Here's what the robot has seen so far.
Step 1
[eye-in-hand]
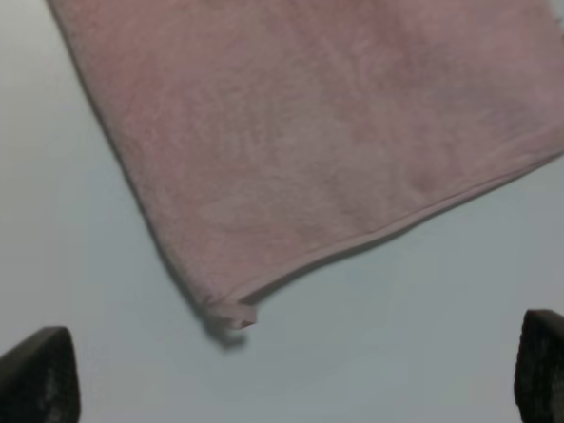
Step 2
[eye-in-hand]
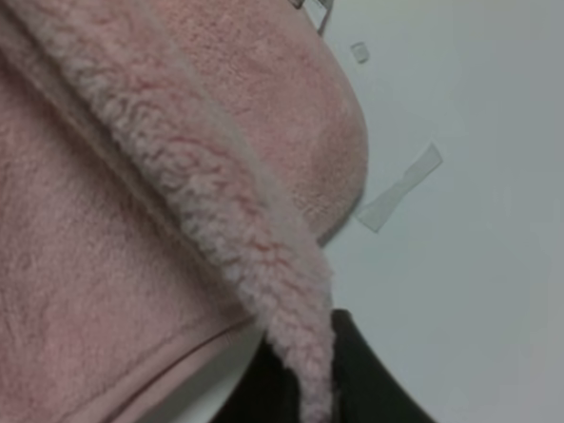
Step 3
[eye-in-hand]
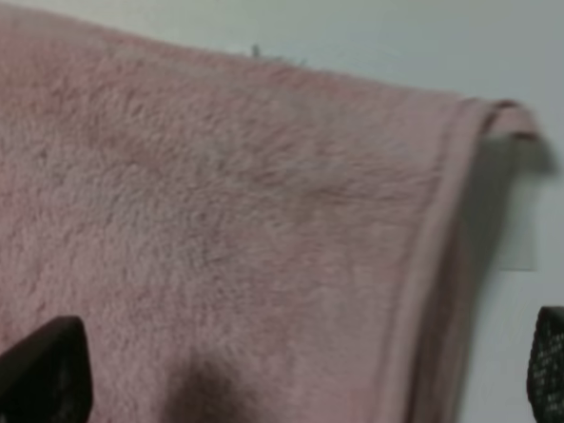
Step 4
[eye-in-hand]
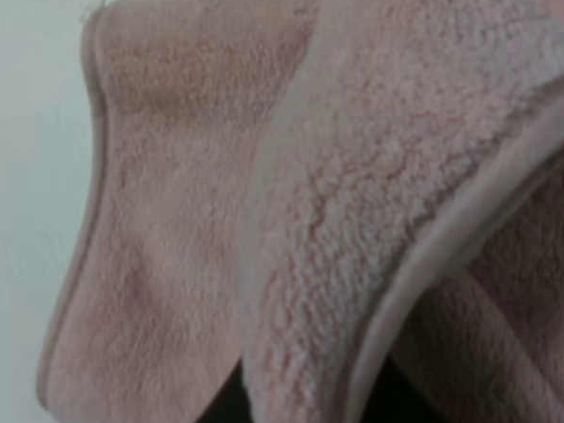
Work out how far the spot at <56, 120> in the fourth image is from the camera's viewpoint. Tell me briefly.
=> About 23.1 cm.
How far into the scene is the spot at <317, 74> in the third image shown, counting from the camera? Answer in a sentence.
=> That's 16.0 cm.
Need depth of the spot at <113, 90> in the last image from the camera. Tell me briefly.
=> Maybe 21.4 cm.
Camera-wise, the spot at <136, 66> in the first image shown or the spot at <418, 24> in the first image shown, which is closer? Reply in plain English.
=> The spot at <136, 66> in the first image shown, I think.
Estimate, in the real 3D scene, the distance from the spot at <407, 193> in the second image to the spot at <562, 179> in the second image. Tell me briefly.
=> Around 6.6 cm.
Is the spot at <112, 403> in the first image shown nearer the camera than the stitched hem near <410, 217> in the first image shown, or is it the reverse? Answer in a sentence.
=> The spot at <112, 403> in the first image shown is closer.
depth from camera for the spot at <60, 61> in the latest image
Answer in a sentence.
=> The spot at <60, 61> in the latest image sits about 23.2 cm away.
